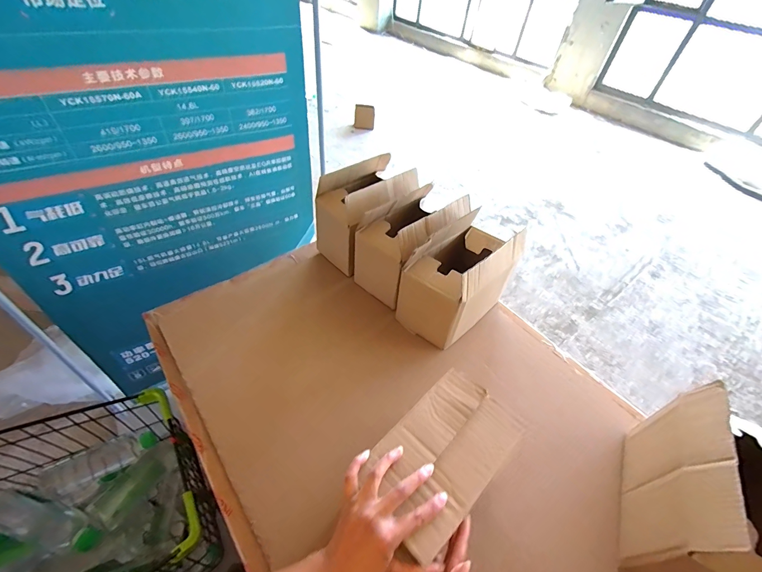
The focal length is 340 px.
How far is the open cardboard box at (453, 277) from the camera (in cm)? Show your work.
Edges: (396, 319), (526, 231)
Physical span ≈ 33.6 cm
Span in pixels = √((526 - 396)² + (319 - 231)²) = 157 px
Depth = focal length × physical span / span in pixels = 340 × 33.6 / 157 = 72.8 cm
